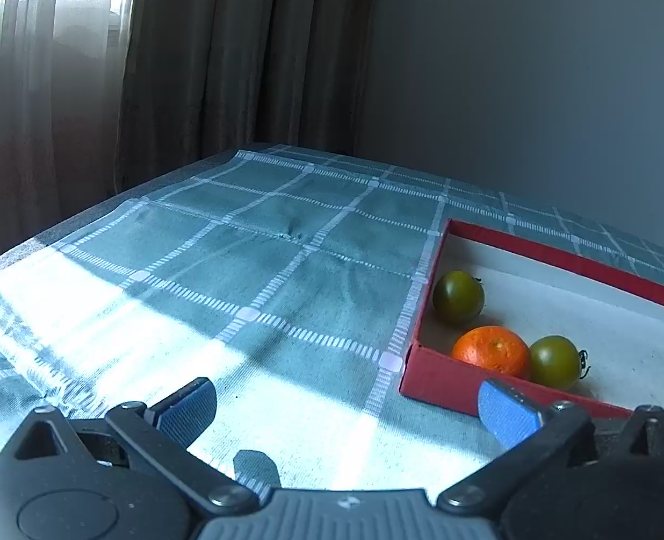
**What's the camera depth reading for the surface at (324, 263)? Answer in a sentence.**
Along the camera's viewing axis, the surface at (324, 263) is 307 mm out.

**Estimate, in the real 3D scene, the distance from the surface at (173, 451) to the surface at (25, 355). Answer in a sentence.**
The distance separating the surface at (173, 451) and the surface at (25, 355) is roughly 172 mm.

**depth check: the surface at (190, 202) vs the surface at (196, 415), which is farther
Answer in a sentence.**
Comparing the surface at (190, 202) with the surface at (196, 415), the object at greater depth is the surface at (190, 202).

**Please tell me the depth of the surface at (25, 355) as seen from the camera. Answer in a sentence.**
The distance between the lens and the surface at (25, 355) is 174 mm.

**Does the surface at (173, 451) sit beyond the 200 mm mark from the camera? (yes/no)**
no

